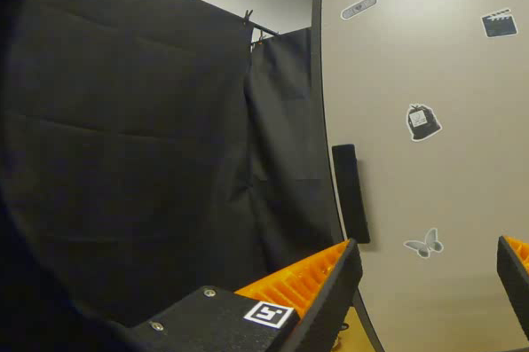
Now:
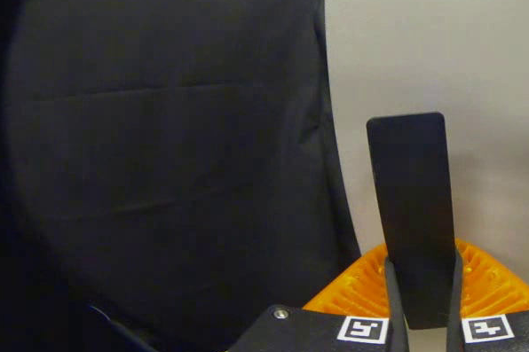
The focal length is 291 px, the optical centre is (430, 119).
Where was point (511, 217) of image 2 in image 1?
[403, 186]
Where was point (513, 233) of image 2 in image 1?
[405, 194]
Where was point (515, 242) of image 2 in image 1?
[407, 199]
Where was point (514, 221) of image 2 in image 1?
[404, 188]
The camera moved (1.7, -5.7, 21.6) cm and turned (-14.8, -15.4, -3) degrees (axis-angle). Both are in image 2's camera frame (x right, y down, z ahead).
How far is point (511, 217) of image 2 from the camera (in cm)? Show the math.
In image 1: (403, 186)
Lens distortion: too large to triangulate
Estimated depth ~ 14.2 cm
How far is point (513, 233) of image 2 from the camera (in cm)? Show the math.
In image 1: (405, 194)
Lens distortion: too large to triangulate
Estimated depth ~ 14.3 cm
